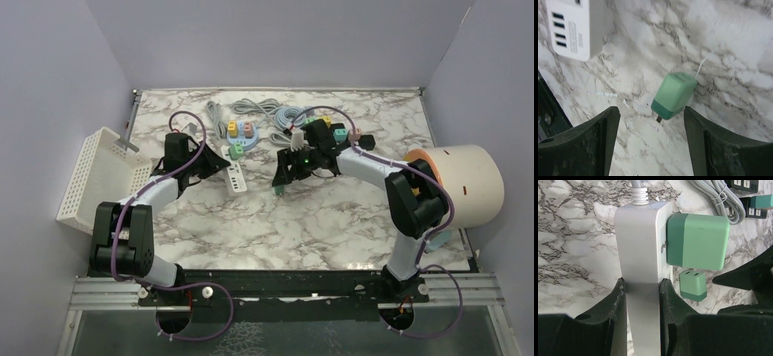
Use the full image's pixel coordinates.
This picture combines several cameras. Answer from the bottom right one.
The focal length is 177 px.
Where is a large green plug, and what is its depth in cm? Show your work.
Location: (699, 241)
Opposite edges: (666, 239), (726, 243)
Span in pixels = √((726 - 666)² + (243 - 239)²) = 60 px
Actual span ≈ 4.4 cm
Depth = focal length × actual span / span in pixels = 177 × 4.4 / 60 = 13.0 cm
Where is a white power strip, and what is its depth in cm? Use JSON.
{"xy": [638, 241], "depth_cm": 11.8}
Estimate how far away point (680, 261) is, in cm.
14.2
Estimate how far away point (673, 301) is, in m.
0.095
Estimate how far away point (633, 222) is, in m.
0.112
